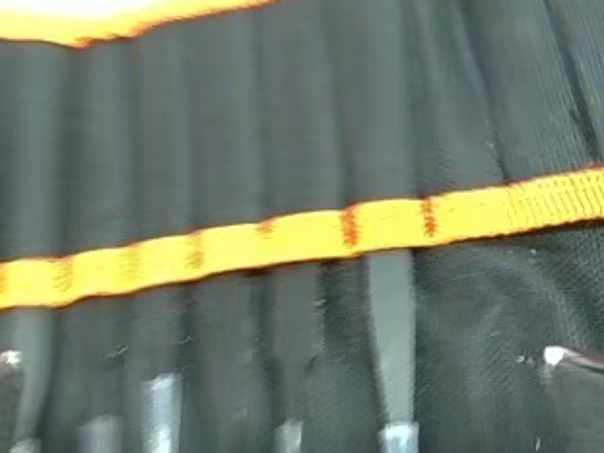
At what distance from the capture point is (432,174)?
0.537 ft

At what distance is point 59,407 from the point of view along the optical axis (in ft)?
0.502

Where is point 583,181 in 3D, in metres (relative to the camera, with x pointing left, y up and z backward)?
(-0.055, 0.009, -0.159)

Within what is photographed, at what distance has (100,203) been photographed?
0.563ft

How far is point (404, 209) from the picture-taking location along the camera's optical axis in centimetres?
16.0

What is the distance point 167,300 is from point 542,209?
0.079m

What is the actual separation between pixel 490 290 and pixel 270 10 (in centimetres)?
8.6

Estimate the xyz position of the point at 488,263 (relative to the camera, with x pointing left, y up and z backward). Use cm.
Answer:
(-3.7, -0.8, -15.6)

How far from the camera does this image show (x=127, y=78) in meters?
0.187

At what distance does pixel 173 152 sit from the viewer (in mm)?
175

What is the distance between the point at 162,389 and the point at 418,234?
61mm

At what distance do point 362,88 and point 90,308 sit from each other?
77 millimetres

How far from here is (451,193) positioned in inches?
6.35

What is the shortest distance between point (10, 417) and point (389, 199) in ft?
0.289

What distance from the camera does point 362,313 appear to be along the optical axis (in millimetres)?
155

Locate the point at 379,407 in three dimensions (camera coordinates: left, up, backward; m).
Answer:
(-0.015, -0.035, -0.147)

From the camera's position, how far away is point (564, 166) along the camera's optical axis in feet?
0.528
